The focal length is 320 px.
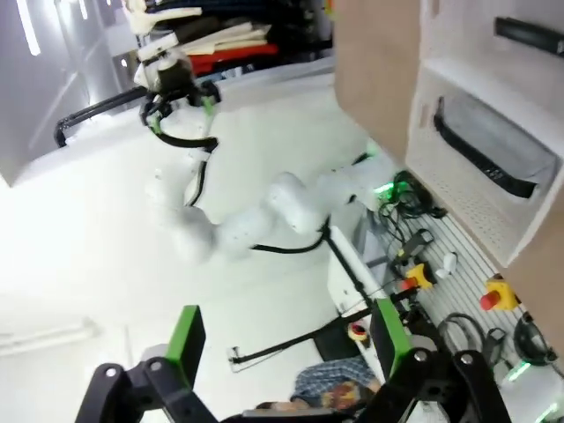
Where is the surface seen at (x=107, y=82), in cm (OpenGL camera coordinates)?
(-244.9, 185.2, -363.2)

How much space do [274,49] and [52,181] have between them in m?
1.559

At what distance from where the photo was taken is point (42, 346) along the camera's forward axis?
218.2 cm

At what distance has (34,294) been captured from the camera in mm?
1906

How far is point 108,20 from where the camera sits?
11.565ft

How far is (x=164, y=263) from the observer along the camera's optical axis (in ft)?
7.390

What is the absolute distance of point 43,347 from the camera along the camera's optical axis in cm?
220.4

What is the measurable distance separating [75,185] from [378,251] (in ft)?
5.642

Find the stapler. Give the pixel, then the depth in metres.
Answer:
(527, 36), 0.271 metres

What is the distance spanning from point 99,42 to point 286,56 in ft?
10.103

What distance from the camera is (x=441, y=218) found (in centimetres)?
80.4

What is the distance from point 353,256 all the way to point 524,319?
784mm

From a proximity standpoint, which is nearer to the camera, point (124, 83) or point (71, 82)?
point (71, 82)

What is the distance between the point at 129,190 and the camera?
5.902 ft

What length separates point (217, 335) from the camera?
8.087 ft

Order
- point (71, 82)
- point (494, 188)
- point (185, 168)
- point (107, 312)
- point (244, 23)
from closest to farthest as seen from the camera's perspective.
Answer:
point (494, 188)
point (185, 168)
point (244, 23)
point (107, 312)
point (71, 82)

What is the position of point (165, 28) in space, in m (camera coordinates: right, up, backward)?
(-0.630, 0.986, -1.384)

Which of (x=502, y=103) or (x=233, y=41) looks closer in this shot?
(x=502, y=103)
